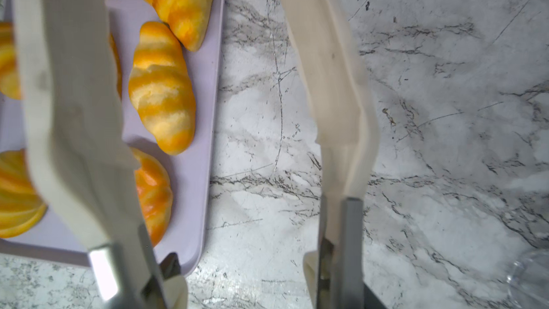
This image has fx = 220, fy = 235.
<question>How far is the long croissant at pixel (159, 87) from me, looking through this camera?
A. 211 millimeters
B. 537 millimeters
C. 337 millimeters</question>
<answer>A</answer>
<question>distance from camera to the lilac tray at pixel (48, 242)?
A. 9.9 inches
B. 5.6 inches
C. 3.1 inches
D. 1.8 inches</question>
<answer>A</answer>
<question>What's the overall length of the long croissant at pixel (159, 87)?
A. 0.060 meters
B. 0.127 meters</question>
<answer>B</answer>
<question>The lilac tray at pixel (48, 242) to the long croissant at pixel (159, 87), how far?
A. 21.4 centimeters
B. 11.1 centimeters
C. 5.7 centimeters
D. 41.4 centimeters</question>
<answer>A</answer>
